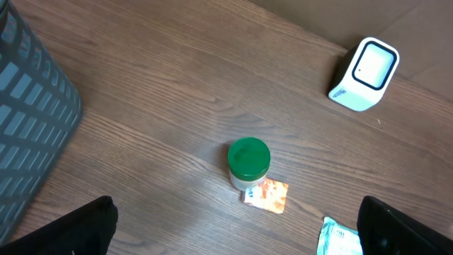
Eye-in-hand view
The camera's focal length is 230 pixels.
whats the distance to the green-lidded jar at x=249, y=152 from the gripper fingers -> Approximately 26 cm.
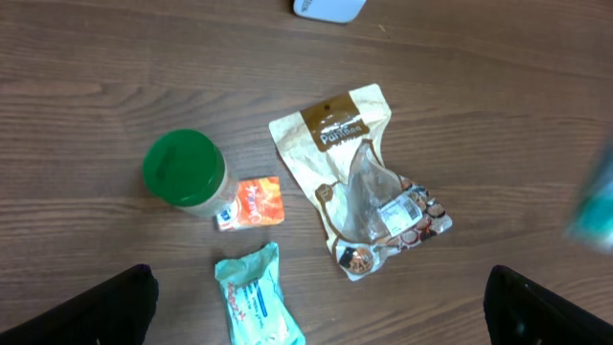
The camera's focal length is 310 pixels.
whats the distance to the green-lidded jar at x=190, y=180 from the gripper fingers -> Approximately 20 cm.
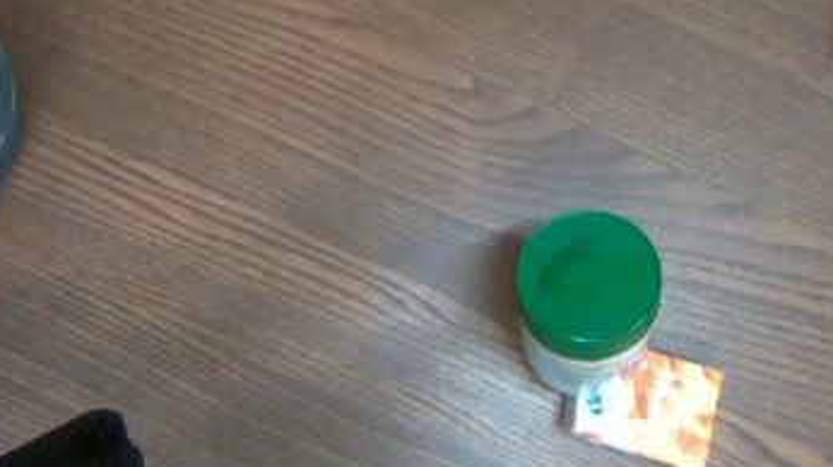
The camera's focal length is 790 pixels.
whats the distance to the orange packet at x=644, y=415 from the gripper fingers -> Approximately 33 cm.
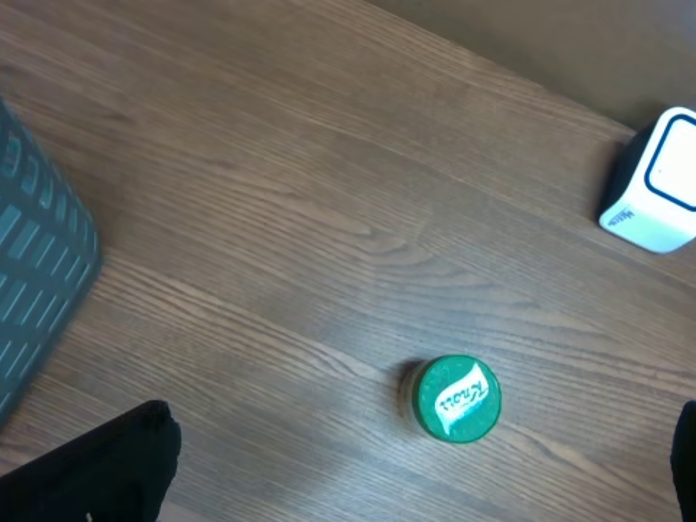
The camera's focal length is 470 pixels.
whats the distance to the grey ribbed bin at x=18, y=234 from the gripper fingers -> Approximately 28 cm.
